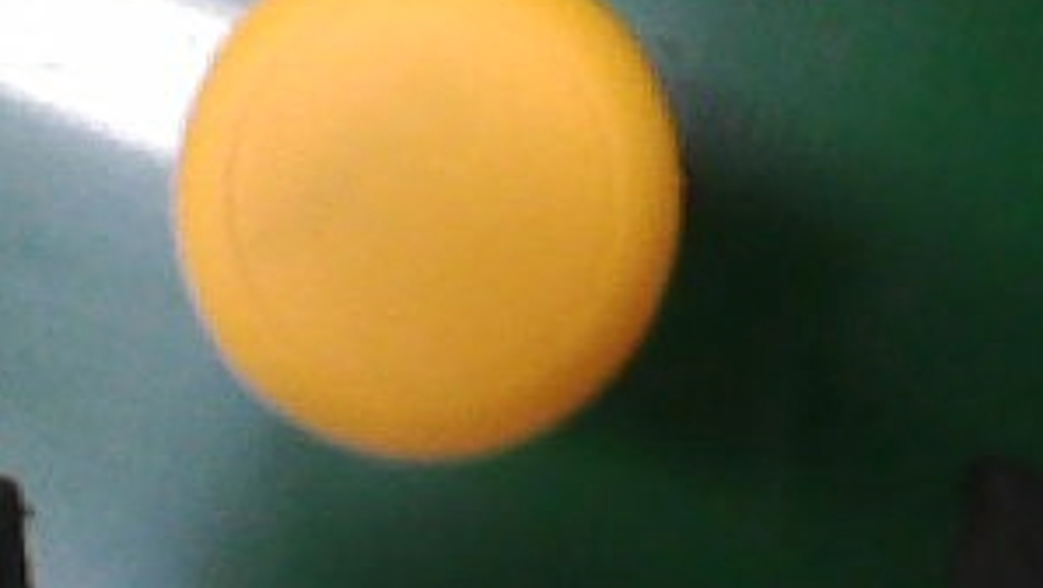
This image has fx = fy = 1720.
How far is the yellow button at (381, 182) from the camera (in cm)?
13.1
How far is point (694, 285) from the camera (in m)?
0.198
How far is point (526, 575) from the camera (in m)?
0.197
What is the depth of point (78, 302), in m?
0.198
